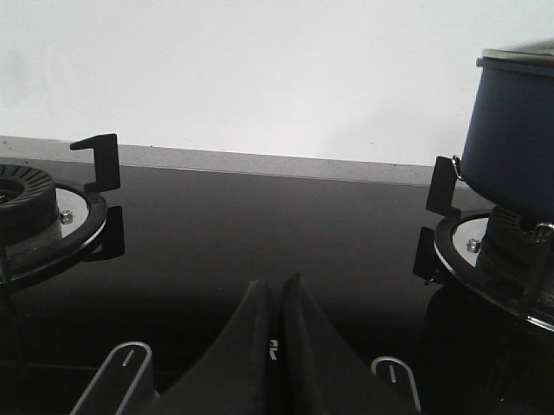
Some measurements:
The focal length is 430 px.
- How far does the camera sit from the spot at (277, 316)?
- approx. 11.8 cm
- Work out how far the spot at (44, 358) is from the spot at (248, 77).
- approx. 39.1 cm
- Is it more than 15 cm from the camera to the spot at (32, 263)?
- yep
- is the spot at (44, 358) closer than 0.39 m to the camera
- yep
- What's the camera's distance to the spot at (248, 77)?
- approx. 52.6 cm
